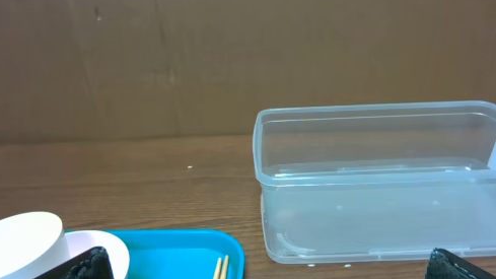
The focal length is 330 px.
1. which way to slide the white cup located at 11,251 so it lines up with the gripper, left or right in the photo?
right
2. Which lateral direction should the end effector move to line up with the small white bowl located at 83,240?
left
